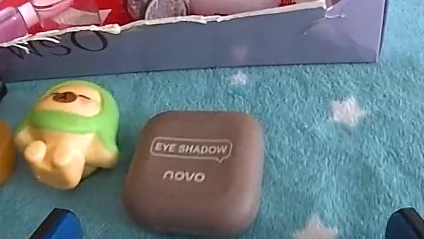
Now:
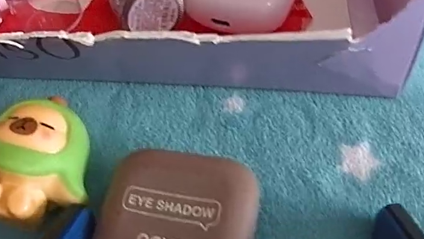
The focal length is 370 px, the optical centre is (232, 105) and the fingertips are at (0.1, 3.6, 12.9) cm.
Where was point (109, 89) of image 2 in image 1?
[132, 78]
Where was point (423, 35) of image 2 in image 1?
[387, 2]
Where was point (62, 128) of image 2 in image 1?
[97, 99]
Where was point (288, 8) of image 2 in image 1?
[277, 1]
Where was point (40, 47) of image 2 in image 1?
[73, 41]
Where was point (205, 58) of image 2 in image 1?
[211, 38]
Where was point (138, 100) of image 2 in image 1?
[157, 83]
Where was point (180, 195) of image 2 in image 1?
[197, 139]
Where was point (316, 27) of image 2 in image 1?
[298, 2]
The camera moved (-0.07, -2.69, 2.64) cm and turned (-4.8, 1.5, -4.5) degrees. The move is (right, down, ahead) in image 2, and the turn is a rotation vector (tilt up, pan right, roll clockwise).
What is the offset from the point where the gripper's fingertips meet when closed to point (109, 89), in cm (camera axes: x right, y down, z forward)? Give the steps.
In image 1: (132, 78)
Lens distortion: small
Without the rotation = (132, 78) rotated by (4.8, -1.5, 4.5) degrees = (124, 38)
Shift in y = 38 - 89 = -51 px
Pixels from centre = 38 - 105 = -67 px
Depth = (focal length * move down - pixels from centre * move ahead) / shift = (370 * (-2.69) - (-67) * 2.64) / (-51) = (-995.3 - (-176.88)) / (-51) = -818.42 / (-51) = 16.0 cm
Right of the camera ~ -5.5 cm
Down from the camera ~ -0.7 cm
From the fingertips = (right, down, depth) - fingertips = (-5.5, -0.7, 16.0) - (0.1, 3.6, 12.9) = (-5.6, -4.3, 3.1) cm
Would the fingertips close on that exact spot? no
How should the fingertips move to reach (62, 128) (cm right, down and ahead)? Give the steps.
In image 1: (97, 99)
Lens distortion: large, but it has little effect on this depth
Without the rotation = (97, 99) rotated by (4.8, -1.5, 4.5) degrees = (87, 57)
Shift in y = 57 - 128 = -71 px
Pixels from centre = 57 - 105 = -48 px
Depth = (focal length * move down - pixels from centre * move ahead) / shift = (370 * (-2.69) - (-48) * 2.64) / (-71) = (-995.3 - (-126.72)) / (-71) = -868.58 / (-71) = 12.2 cm
Right of the camera ~ -6.1 cm
Down from the camera ~ 0.8 cm
From the fingertips = (right, down, depth) - fingertips = (-6.1, 0.8, 12.2) - (0.1, 3.6, 12.9) = (-6.2, -2.8, -0.7) cm
Would the fingertips close on that exact spot? no
